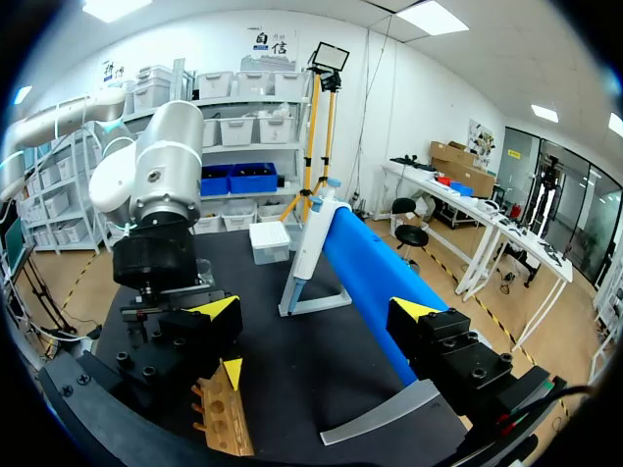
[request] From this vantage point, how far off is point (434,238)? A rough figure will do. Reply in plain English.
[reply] From the lens, point (434,238) is about 2.3 metres away.
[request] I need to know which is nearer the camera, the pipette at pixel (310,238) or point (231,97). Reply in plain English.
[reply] Looking at the pipette at pixel (310,238) and point (231,97), the camera sits closer to the pipette at pixel (310,238).
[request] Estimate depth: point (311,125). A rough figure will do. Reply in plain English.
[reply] Along the camera's viewing axis, point (311,125) is 1.5 metres out.
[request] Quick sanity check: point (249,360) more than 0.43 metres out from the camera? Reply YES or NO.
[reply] NO
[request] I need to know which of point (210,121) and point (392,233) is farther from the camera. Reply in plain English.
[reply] Between point (210,121) and point (392,233), the greater distance from the camera belongs to point (392,233).
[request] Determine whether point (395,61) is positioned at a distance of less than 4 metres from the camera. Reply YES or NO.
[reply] YES
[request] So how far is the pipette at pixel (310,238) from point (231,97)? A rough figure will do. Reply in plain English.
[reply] The distance from the pipette at pixel (310,238) to point (231,97) is 1.6 metres.
